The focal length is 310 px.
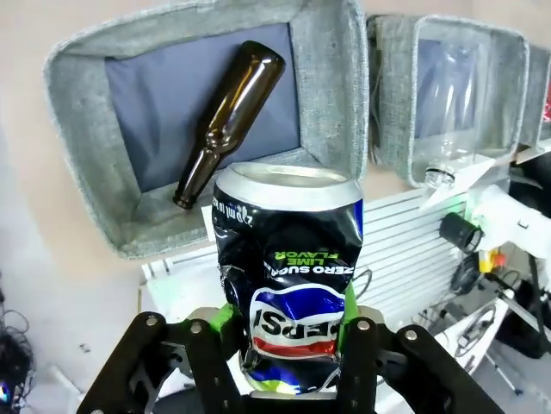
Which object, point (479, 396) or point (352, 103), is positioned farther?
point (352, 103)

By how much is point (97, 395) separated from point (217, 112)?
28.1 centimetres

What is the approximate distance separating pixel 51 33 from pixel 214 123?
229 mm

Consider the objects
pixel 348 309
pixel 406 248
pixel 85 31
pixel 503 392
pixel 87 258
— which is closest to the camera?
pixel 348 309

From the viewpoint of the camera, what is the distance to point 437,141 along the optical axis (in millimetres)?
460

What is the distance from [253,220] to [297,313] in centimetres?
3.8

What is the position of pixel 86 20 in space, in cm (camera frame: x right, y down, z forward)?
(-20.9, -21.1, 25.2)

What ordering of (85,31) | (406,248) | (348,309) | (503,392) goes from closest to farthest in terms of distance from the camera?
(348,309)
(85,31)
(406,248)
(503,392)

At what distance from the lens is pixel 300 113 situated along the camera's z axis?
0.372m

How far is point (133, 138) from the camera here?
324 millimetres

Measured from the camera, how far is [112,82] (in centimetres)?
28.7

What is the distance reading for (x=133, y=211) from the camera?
1.129 ft

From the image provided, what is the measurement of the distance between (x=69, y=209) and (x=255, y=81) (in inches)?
10.84

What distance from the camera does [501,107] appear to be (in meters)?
0.431

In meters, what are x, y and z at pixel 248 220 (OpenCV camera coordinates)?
(-0.009, 0.003, 0.102)

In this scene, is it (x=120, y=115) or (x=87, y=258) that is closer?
(x=120, y=115)

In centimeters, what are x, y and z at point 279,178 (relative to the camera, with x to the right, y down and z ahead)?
(0.1, -1.1, 10.8)

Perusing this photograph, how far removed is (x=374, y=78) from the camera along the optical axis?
36.2cm

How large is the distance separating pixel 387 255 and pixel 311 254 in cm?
70.8

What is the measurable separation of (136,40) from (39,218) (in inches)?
10.21

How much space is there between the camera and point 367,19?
1.146 ft

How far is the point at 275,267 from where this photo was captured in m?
0.103

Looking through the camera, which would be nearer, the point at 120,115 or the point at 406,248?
the point at 120,115
